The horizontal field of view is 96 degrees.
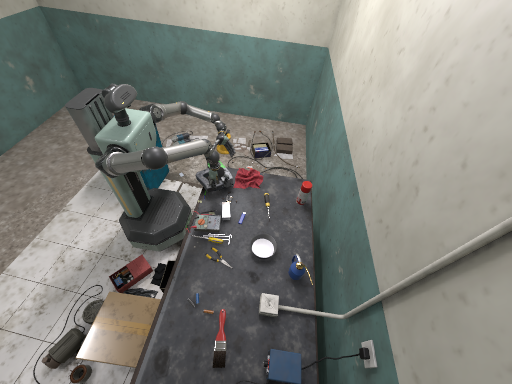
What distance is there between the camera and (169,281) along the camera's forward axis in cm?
116.5

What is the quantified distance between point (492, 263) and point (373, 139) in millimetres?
755

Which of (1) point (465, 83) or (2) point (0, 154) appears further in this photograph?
(2) point (0, 154)

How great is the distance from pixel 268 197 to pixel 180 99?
2478mm

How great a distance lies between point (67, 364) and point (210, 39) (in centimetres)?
313.4

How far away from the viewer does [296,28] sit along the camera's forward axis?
2446mm

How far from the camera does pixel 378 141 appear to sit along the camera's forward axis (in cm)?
106.2

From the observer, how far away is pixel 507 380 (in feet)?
1.40

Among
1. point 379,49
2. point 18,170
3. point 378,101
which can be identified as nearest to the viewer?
point 378,101

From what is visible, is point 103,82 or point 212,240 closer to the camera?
point 212,240

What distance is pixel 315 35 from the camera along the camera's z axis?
8.111ft

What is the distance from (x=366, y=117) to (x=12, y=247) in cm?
276.2

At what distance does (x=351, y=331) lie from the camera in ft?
3.40

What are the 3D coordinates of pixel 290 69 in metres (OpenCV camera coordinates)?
(0.416, -1.478, 2.764)

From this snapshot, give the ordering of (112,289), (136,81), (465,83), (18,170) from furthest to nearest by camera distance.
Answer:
(136,81) > (18,170) > (112,289) > (465,83)

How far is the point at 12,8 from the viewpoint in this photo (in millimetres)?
2349

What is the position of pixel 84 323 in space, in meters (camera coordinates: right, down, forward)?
(-1.169, 0.896, 1.561)

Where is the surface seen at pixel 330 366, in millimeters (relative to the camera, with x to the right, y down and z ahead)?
(391, 915, 1201)

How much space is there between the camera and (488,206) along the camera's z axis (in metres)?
0.51

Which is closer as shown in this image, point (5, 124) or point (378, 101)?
point (378, 101)

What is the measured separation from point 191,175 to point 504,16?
2.36m

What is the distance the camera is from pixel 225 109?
3.28m

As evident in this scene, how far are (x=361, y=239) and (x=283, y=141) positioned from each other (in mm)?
2048
